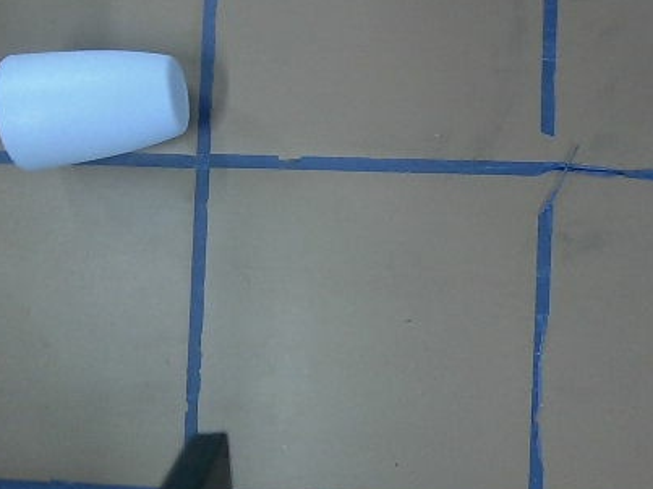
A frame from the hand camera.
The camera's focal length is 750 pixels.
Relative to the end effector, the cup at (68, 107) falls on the left.
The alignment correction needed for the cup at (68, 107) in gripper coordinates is 22 centimetres left and 7 centimetres up.
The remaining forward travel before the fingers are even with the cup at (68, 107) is 32 centimetres.
